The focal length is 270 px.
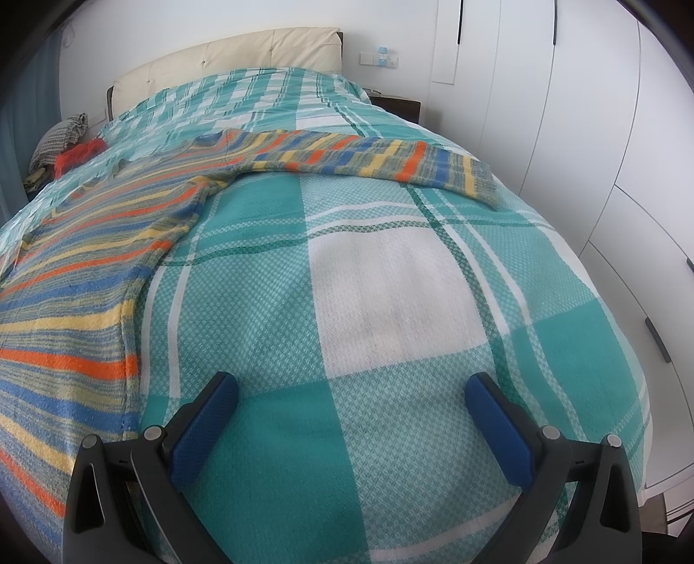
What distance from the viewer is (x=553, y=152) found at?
645 millimetres

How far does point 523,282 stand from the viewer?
134 mm

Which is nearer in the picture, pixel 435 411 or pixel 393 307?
pixel 435 411

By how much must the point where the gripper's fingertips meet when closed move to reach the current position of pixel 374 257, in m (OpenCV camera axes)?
(0.011, -0.058, 0.011)

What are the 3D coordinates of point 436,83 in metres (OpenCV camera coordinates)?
(0.590, -1.465, 1.328)

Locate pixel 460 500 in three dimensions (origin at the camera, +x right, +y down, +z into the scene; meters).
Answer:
(0.039, 0.071, 0.067)

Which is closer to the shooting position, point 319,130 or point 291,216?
point 291,216

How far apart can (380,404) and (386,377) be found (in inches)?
0.44

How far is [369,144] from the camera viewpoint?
24.7 centimetres

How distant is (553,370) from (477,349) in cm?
4.7

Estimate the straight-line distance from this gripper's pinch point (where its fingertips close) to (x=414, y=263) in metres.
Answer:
0.064

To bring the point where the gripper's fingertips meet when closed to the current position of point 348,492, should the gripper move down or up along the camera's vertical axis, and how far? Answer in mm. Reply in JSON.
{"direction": "down", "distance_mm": 27}

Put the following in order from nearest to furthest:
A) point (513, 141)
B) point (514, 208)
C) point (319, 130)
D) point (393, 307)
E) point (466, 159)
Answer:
point (393, 307), point (514, 208), point (466, 159), point (319, 130), point (513, 141)

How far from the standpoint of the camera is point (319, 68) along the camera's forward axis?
3.770 ft

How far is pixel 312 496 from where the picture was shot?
0.068 meters

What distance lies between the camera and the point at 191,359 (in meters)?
0.099

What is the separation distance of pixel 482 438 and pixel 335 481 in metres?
0.057

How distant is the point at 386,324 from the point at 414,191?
12.5 centimetres

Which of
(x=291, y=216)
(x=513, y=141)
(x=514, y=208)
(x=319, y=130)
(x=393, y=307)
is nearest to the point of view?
(x=393, y=307)

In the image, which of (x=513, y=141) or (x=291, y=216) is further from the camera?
(x=513, y=141)

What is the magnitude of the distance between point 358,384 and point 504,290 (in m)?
0.094

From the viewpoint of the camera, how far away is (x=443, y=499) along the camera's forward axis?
0.068 m

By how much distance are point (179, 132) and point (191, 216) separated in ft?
1.396

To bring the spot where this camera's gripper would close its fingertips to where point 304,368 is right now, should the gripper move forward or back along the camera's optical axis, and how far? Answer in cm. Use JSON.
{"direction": "back", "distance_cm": 2.9}

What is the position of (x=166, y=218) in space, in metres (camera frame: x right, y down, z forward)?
(-0.142, -0.061, 0.164)

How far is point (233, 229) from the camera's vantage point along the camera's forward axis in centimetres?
15.6

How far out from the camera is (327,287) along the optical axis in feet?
0.413
